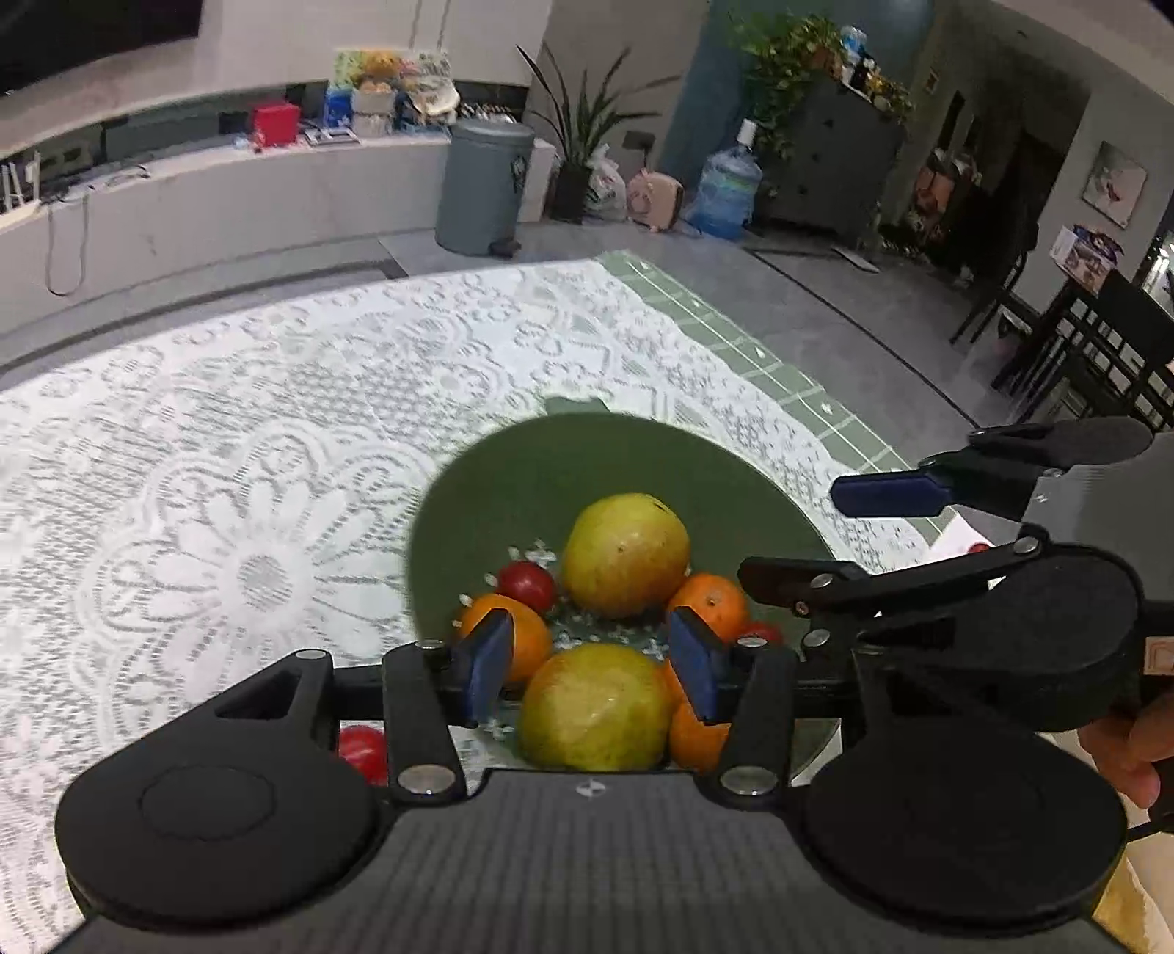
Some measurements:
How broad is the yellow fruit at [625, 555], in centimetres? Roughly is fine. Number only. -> 6
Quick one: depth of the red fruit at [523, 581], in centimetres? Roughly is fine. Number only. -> 27
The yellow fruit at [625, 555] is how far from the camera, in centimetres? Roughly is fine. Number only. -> 26
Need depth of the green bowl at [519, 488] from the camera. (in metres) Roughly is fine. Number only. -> 0.28
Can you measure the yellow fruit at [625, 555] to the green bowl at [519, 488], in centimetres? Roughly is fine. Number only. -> 6
